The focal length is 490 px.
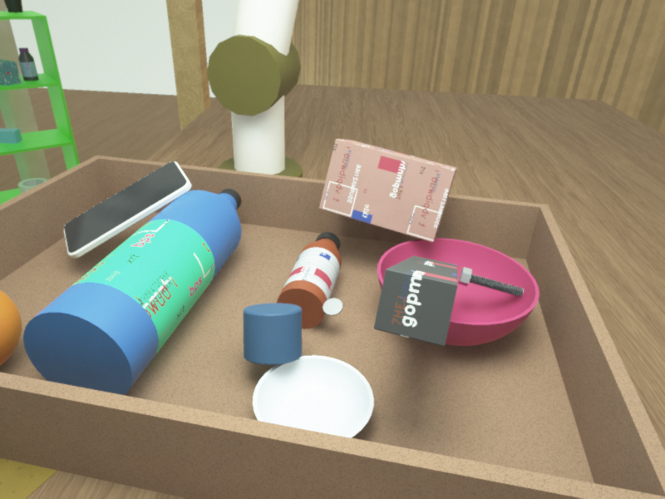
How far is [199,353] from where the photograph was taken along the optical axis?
1.447 feet

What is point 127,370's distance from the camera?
361mm

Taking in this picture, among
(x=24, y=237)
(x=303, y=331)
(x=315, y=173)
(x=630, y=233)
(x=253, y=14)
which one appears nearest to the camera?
(x=303, y=331)

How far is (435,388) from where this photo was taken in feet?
1.362

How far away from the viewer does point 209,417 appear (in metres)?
0.289

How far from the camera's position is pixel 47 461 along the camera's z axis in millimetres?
334

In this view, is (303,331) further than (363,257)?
No

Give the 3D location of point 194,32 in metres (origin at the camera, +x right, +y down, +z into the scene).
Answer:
(-0.725, -1.142, 2.564)

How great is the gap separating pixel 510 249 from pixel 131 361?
459mm

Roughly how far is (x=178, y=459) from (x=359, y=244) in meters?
0.378

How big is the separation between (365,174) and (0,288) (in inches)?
16.01

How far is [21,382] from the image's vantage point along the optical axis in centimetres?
30.8

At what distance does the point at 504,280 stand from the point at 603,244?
256 mm

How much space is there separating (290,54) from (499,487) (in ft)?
2.032

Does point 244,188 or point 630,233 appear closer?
point 244,188

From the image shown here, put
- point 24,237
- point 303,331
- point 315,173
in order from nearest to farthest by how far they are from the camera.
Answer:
point 303,331, point 24,237, point 315,173

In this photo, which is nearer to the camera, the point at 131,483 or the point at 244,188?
the point at 131,483

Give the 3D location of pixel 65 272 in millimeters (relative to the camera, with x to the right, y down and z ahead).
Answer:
(-301, 26, 548)

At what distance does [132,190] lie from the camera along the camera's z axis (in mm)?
571

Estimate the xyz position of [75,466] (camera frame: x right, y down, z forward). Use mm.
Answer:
(-175, 147, 331)

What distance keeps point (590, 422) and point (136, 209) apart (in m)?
0.478

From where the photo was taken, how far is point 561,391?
41.9 centimetres

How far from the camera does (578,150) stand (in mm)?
1040
